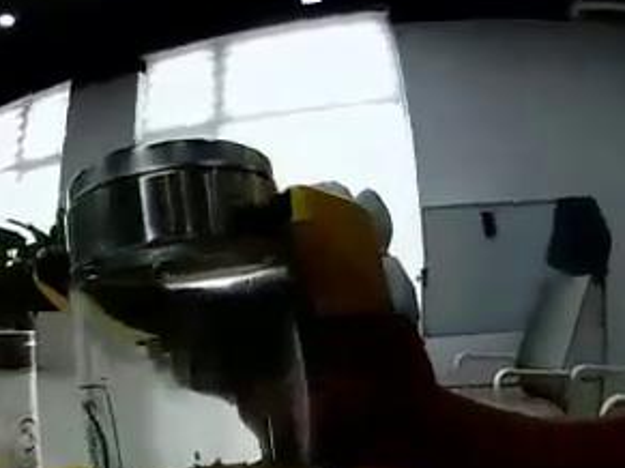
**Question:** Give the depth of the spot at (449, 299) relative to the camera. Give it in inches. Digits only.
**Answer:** 82.2

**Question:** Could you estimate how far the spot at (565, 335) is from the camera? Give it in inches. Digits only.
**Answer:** 58.3

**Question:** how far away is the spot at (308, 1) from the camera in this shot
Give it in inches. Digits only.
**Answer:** 89.8

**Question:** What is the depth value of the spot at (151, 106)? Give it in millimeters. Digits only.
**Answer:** 2830

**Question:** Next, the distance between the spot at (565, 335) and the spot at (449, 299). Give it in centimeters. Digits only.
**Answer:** 68.2

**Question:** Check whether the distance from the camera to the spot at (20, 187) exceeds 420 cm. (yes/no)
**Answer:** No

